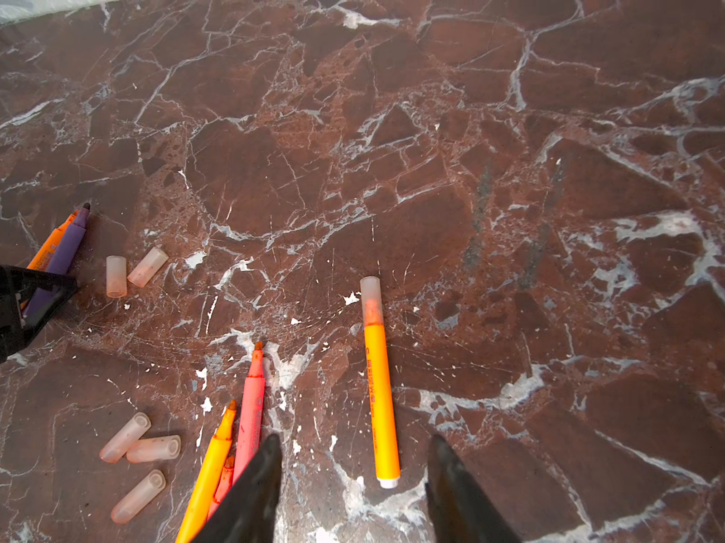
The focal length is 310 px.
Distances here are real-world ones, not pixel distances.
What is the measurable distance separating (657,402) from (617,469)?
0.153 ft

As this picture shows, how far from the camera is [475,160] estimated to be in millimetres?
265

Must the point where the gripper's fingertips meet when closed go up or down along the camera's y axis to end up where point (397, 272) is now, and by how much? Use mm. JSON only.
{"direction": "up", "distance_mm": 50}

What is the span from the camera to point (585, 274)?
225 mm

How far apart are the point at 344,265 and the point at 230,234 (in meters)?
0.117

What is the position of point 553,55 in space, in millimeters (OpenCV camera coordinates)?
(170, -181, 282)

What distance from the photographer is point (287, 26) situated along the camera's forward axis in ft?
1.163

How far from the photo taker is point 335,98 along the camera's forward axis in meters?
0.311

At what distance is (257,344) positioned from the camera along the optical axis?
0.796ft

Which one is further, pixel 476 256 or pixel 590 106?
pixel 590 106

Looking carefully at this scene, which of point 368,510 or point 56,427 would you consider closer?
point 368,510

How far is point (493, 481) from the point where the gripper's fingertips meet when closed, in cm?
15.6

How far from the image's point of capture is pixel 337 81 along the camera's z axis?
317 mm

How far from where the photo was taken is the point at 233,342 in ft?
0.834

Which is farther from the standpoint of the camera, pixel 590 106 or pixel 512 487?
pixel 590 106

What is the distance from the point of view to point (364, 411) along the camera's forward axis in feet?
0.729

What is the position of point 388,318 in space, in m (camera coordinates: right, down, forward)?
(0.019, 0.035, 0.239)

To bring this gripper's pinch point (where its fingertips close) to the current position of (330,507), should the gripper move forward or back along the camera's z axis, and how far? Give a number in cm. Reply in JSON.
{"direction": "forward", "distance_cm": 11.5}

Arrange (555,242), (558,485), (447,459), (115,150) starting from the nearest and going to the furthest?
1. (447,459)
2. (558,485)
3. (555,242)
4. (115,150)

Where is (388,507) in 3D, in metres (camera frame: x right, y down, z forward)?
(0.017, 0.147, 0.203)

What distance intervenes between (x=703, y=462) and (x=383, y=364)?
7.55 inches

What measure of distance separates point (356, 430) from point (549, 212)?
0.212 metres

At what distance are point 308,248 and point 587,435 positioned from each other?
0.765 feet

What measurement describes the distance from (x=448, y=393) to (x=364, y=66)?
0.988ft

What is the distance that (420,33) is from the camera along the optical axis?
12.45 inches

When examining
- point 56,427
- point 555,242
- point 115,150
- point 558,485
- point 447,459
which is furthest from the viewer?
point 115,150

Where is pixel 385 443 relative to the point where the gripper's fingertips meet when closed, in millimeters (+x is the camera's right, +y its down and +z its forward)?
(20, 56, 109)
